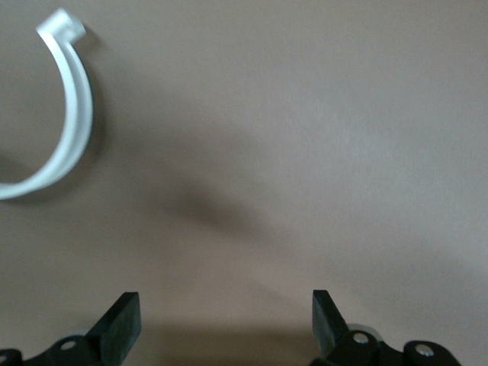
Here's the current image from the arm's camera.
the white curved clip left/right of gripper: left
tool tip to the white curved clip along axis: 71 mm
